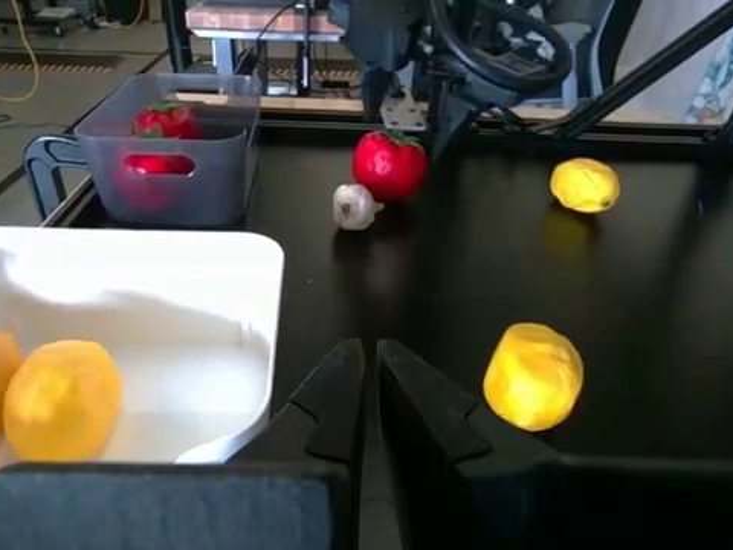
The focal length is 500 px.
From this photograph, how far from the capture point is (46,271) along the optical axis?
27.0cm

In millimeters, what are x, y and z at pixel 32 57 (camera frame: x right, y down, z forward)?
(-2602, -1701, 3643)

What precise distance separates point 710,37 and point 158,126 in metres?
0.596

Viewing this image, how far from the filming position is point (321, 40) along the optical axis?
1518mm

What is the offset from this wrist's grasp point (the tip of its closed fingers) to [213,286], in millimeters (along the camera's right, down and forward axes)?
(-94, -13, 180)

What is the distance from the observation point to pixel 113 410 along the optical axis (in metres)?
0.244

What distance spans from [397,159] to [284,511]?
43.6 cm

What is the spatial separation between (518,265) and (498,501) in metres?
0.385

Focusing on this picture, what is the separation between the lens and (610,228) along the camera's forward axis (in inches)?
18.83

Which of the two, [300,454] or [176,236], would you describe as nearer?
[300,454]

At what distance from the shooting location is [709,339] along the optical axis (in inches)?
14.12

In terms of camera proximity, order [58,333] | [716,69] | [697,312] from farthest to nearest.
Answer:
[716,69]
[697,312]
[58,333]

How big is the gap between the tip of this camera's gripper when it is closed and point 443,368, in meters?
0.212

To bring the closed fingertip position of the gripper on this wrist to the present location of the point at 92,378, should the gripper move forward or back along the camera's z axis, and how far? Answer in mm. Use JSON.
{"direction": "forward", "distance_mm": 122}

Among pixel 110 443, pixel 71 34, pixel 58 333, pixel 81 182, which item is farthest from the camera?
pixel 71 34

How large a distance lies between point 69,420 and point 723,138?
0.759 m

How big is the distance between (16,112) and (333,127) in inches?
127.45

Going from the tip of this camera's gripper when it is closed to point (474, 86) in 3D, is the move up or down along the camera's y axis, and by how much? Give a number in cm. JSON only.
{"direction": "up", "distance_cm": 15.4}

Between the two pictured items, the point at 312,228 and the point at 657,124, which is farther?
the point at 657,124

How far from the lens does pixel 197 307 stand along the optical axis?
0.975ft

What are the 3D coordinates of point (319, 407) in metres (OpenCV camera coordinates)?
(-0.007, 0.019, 0.071)

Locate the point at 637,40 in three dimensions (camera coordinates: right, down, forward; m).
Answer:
(1.705, -1.482, 3.249)

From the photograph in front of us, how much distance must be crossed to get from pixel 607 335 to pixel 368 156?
245 mm

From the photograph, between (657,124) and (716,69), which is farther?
(716,69)

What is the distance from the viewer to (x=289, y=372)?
29.9 cm

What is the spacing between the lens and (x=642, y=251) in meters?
0.449

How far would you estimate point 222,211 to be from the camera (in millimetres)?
427
